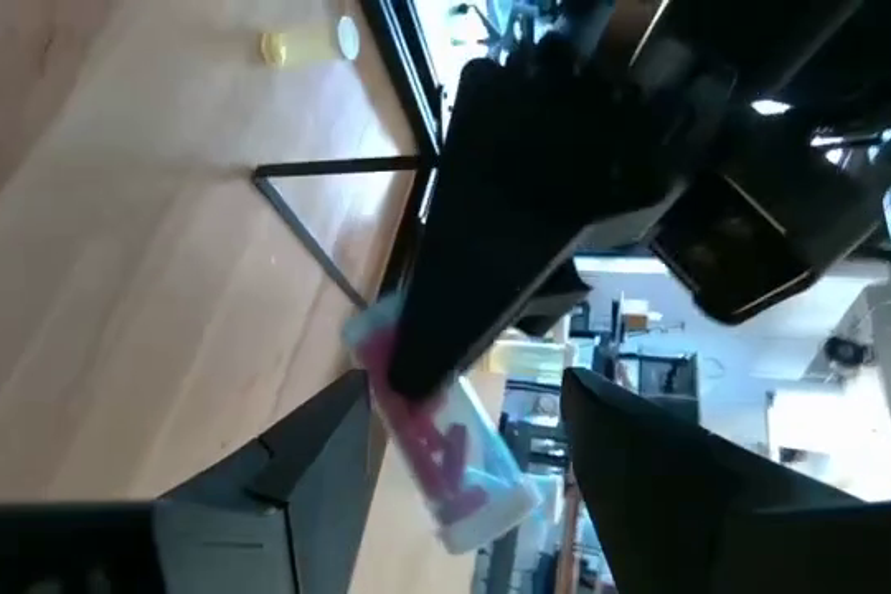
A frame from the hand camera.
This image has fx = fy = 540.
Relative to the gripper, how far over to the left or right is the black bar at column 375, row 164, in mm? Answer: 41 mm left
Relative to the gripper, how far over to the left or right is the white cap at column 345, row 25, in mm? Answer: 61 mm left
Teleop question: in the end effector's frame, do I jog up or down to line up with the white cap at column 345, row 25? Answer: up
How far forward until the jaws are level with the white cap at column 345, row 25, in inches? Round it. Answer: 11 in
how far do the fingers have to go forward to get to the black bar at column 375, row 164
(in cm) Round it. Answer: 24 cm
